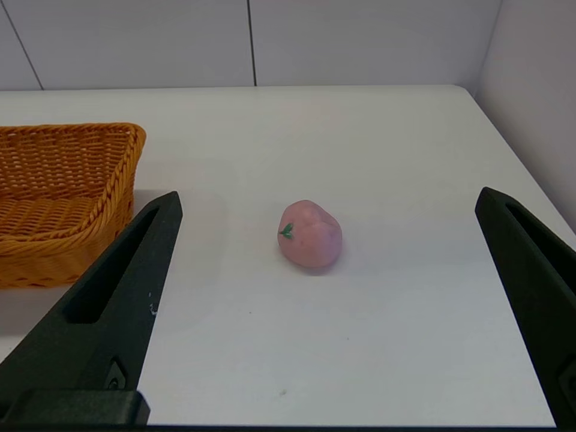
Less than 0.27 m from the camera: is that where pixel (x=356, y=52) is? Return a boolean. False
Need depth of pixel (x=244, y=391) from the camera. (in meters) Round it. The z-distance from the camera to pixel (x=244, y=391) is 0.26 m.
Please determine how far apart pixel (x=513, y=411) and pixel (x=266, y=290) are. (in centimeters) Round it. A string stretched from pixel (x=513, y=411) to pixel (x=266, y=290) would measure 19 cm.
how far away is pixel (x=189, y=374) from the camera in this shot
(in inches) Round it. Looking through the camera, pixel (x=189, y=374) is about 11 in away.
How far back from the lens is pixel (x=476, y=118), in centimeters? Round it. In this image, the depth of pixel (x=476, y=118) is roughly 55 cm.
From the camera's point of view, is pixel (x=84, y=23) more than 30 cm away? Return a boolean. True
